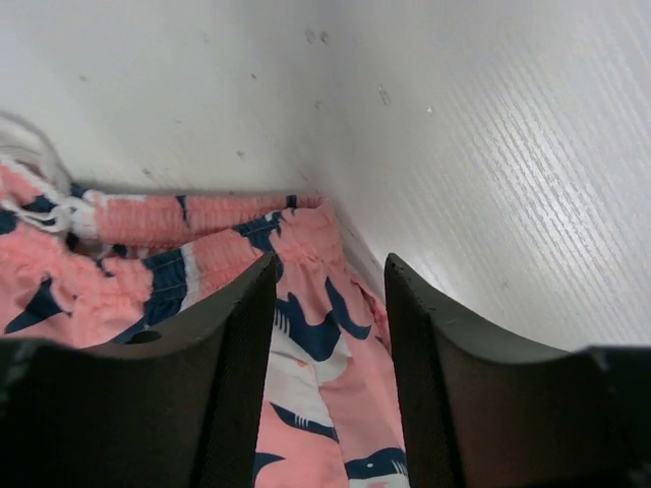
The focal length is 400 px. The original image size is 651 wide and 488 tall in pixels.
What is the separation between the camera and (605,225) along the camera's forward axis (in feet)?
0.616

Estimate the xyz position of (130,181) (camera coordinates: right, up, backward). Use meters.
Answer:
(-0.119, 0.044, -0.231)

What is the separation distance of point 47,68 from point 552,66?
0.883ft

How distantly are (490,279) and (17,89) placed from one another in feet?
0.962

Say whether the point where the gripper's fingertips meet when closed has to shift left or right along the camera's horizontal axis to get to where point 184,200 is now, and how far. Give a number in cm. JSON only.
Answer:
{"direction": "left", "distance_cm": 8.1}

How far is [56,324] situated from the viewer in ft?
0.827

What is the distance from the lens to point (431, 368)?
0.095 metres

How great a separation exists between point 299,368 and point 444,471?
148 millimetres

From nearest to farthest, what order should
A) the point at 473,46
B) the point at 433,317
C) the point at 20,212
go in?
the point at 433,317 → the point at 473,46 → the point at 20,212

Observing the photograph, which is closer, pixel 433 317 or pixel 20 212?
pixel 433 317

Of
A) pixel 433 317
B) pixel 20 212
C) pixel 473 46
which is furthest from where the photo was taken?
pixel 20 212

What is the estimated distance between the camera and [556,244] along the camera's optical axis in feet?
0.639

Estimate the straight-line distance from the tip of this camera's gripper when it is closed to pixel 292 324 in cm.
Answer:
7.2

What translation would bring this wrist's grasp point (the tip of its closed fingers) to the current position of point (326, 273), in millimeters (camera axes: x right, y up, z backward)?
(-1, 7, -60)

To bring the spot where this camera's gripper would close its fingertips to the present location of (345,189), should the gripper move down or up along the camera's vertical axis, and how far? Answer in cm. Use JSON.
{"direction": "up", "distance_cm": 5.1}

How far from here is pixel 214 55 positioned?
20.2 cm

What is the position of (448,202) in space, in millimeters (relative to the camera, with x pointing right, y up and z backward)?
(60, 27, -200)

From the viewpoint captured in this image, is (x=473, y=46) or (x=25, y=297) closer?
(x=473, y=46)

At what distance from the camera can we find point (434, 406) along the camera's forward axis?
0.091 meters

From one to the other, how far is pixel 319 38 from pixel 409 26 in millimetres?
43

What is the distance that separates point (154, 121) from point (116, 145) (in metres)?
0.029

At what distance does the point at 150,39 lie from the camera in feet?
0.676

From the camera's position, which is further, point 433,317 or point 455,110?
point 455,110

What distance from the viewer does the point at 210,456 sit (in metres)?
0.082

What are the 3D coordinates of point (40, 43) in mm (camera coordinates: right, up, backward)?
(-165, 121, -218)

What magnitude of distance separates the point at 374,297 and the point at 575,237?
10.5cm

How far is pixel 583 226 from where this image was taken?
190mm
